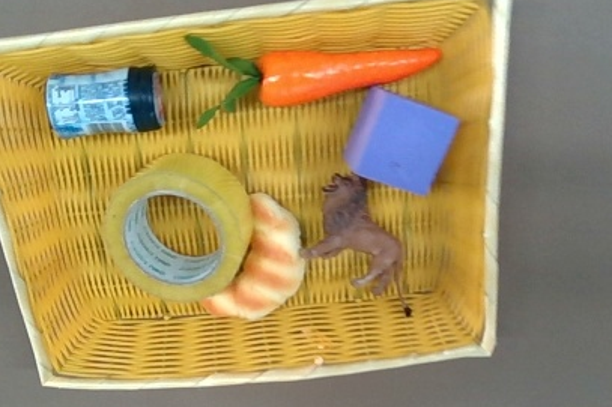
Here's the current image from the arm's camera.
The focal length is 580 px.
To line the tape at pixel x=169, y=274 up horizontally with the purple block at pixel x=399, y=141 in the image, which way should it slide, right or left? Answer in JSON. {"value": "right"}
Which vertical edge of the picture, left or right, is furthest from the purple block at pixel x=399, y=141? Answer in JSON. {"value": "left"}
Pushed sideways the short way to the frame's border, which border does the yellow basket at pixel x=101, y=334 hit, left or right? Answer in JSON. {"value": "left"}
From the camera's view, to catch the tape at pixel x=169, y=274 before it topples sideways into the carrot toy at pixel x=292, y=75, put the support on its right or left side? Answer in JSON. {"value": "right"}
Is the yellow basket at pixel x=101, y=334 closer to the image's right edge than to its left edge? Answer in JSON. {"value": "no"}
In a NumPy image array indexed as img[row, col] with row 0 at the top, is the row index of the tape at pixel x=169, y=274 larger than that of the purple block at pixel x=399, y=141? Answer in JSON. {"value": "yes"}
